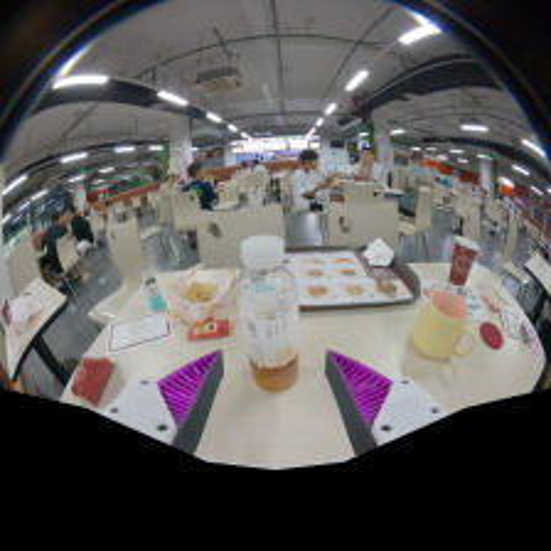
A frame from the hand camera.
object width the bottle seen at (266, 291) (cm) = 5.8
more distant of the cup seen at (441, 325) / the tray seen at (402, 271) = tray
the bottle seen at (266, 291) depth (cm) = 20.0
